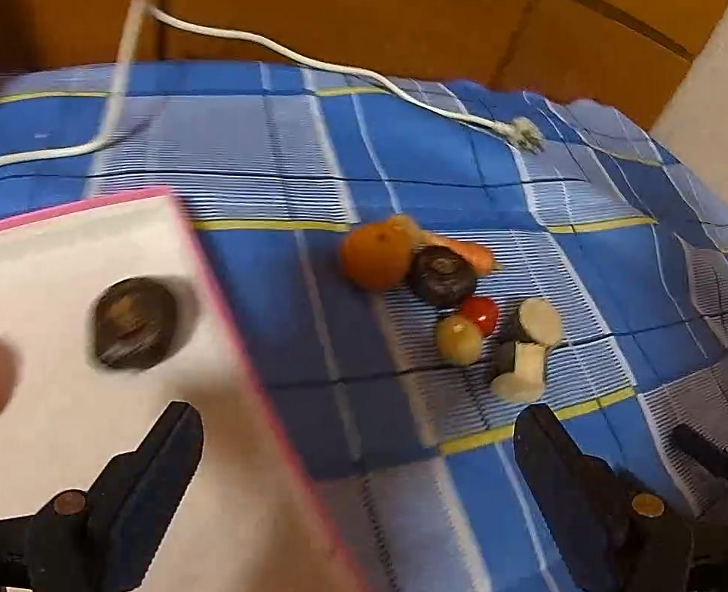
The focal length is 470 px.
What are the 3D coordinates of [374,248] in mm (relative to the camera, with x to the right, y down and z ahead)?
(6, -27, 261)

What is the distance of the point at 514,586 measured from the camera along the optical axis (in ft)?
0.61

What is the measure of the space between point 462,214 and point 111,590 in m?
0.34

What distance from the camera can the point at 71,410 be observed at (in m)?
0.18

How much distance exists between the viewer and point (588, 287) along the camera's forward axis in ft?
1.12

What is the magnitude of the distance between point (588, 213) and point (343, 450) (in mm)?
315

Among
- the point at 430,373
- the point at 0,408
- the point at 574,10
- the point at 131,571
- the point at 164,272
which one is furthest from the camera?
the point at 574,10

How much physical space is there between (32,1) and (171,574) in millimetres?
454

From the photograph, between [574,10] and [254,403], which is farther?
[574,10]

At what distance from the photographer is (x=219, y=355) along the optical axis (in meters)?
0.22

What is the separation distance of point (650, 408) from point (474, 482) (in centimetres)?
16.4

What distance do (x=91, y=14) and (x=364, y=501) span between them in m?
0.44

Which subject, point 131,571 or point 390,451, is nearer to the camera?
point 131,571

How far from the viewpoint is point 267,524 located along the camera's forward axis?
0.18m

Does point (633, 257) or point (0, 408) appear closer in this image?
point (0, 408)

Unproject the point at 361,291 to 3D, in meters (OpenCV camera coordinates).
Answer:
(-0.001, -0.002, 0.277)

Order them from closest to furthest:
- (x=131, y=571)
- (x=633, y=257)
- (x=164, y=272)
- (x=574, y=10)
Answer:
(x=131, y=571)
(x=164, y=272)
(x=633, y=257)
(x=574, y=10)

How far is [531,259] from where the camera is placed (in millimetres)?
343

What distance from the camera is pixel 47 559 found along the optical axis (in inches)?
2.08

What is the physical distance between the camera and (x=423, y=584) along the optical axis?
18.1cm

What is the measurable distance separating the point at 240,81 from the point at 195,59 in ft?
0.24

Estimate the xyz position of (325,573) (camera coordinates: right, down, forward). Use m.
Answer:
(-0.015, 0.115, 0.167)

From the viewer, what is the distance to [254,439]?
19.9 centimetres
